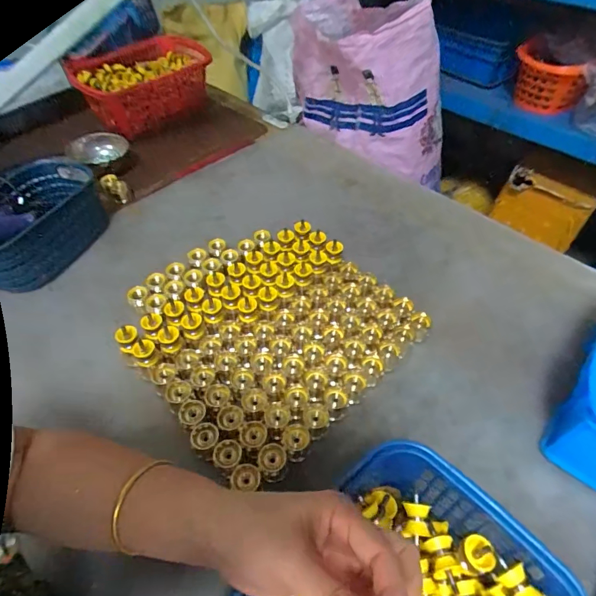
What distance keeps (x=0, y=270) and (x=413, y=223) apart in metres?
0.63

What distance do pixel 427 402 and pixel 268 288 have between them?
0.24 m

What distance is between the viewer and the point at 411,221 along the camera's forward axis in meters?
0.69

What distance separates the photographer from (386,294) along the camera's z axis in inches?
21.70

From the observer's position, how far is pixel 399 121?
0.76 meters

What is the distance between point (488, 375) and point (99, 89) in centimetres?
82.9

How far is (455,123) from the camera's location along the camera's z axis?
131.3cm

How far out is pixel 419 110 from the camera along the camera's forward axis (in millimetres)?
771

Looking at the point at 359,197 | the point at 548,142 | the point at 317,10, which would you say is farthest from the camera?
the point at 548,142

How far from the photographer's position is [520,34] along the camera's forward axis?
1.02 metres

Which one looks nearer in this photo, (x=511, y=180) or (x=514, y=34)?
(x=514, y=34)

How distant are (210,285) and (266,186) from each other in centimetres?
28.6

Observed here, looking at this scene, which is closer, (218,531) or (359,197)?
(218,531)

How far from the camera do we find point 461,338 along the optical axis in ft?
1.75

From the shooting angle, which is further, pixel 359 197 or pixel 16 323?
pixel 359 197

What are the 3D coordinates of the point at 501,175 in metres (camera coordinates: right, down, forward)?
(0.727, -0.438, 1.423)

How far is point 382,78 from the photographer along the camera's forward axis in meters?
0.73

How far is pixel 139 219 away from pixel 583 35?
115.4 centimetres

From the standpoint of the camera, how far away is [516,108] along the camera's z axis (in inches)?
43.14

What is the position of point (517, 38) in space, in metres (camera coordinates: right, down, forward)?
(0.568, -0.670, 1.030)

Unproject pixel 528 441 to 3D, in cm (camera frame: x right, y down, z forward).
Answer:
(25.6, 15.9, 44.2)

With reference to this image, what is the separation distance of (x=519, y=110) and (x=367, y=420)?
1.06 metres

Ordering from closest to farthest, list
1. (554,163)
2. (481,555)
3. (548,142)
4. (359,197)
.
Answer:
(481,555)
(359,197)
(548,142)
(554,163)
